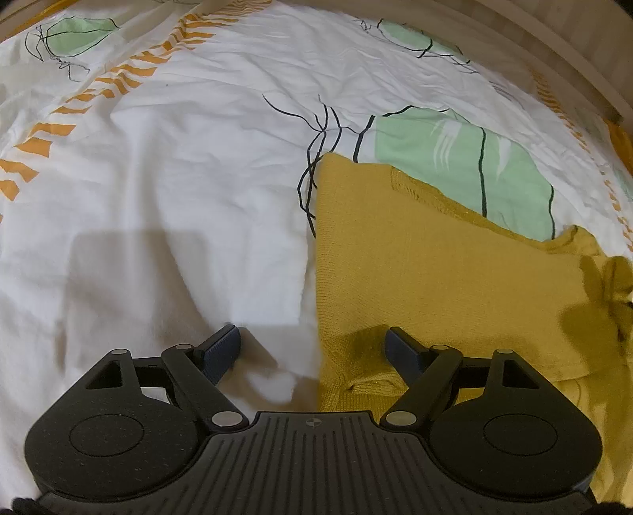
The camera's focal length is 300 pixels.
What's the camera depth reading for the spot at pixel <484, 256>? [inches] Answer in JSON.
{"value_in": 6.8}
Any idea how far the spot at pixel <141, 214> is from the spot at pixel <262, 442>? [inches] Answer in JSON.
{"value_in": 5.7}
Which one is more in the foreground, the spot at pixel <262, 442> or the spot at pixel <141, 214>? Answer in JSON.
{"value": "spot at pixel <262, 442>"}
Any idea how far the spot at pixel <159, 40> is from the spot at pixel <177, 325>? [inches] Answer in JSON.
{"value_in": 16.8}
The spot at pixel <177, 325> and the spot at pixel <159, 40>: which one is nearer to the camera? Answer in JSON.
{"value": "spot at pixel <177, 325>"}
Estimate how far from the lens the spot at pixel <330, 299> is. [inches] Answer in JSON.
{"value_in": 5.3}
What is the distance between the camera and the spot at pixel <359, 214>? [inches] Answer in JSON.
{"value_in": 6.6}
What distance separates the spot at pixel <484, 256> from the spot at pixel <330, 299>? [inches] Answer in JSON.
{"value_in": 4.5}
